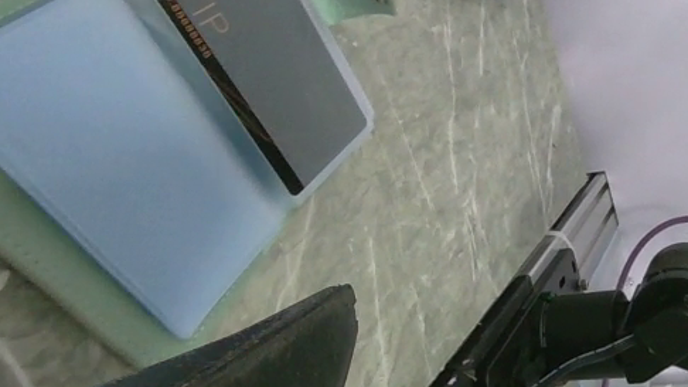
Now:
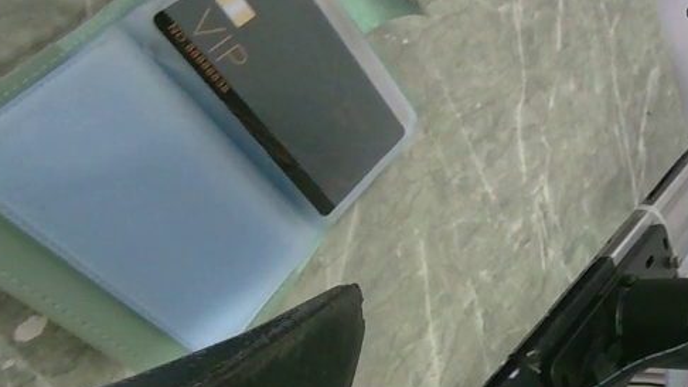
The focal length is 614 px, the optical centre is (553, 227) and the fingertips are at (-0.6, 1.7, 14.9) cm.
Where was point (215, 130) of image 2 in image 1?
[192, 96]
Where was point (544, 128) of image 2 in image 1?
[471, 145]
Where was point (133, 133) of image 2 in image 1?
[117, 85]
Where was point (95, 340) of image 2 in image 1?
[75, 309]
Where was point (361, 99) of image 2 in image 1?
[330, 86]
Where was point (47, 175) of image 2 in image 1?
[30, 114]
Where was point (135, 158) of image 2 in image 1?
[117, 110]
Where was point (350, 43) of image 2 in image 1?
[320, 30]
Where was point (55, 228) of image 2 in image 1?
[36, 173]
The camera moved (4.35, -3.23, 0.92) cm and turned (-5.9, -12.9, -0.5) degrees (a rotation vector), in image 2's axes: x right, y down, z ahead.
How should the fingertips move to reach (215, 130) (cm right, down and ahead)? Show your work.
In image 1: (192, 96)
Lens distortion: small
Corrected for the turn = (192, 96) rotated by (5.9, 12.9, 0.5) degrees = (353, 42)
Disparity in x = 353 - 215 = 138 px
Pixels from centre = 353 - 553 = -200 px
Depth = (focal length * move right - pixels from centre * move ahead) / disparity = (614 * 4.35 - (-200) * 0.92) / 138 = (2670.9 - (-184)) / 138 = 2854.9 / 138 = 20.7 cm
Right of the camera = (x - centre x) * depth / focal length = (215 - 553) * 20.7 / 614 = -11.4 cm
Down from the camera = (y - centre y) * depth / focal length = (130 - 227) * 20.7 / 614 = -3.3 cm
From the fingertips = (right, down, depth) - fingertips = (-11.4, -3.3, 20.7) - (-0.6, 1.7, 14.9) = (-10.8, -5.0, 5.8) cm
Between the fingers? no
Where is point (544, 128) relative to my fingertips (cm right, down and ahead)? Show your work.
In image 1: (471, 145)
Lens distortion: small
Corrected for the turn = (471, 145) rotated by (5.9, 12.9, 0.5) degrees = (611, 80)
Disparity in x = 611 - 544 = 67 px
Pixels from centre = 611 - 553 = 58 px
Depth = (focal length * move right - pixels from centre * move ahead) / disparity = (614 * 4.35 - 58 * 0.92) / 67 = (2670.9 - 53.36) / 67 = 2617.54 / 67 = 39.1 cm
Right of the camera = (x - centre x) * depth / focal length = (544 - 553) * 39.1 / 614 = -0.6 cm
Down from the camera = (y - centre y) * depth / focal length = (128 - 227) * 39.1 / 614 = -6.3 cm
From the fingertips = (right, down, depth) - fingertips = (-0.6, -6.3, 39.1) - (-0.6, 1.7, 14.9) = (0.0, -8.0, 24.2) cm
Between the fingers? no
